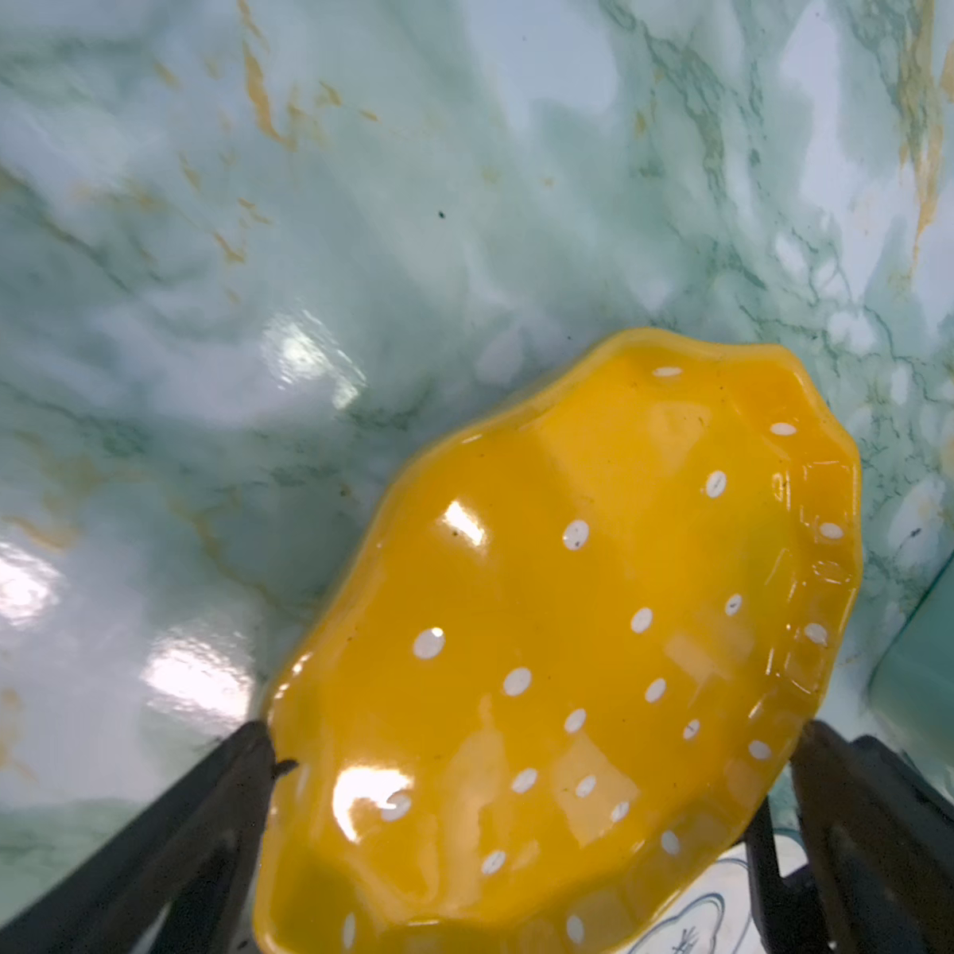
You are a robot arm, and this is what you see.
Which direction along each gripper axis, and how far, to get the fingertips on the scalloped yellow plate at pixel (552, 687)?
0.008 m right, 0.039 m down, 0.046 m forward.

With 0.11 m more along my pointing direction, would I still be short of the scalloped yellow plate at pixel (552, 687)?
No.

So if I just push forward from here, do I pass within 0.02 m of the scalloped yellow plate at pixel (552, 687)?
No.

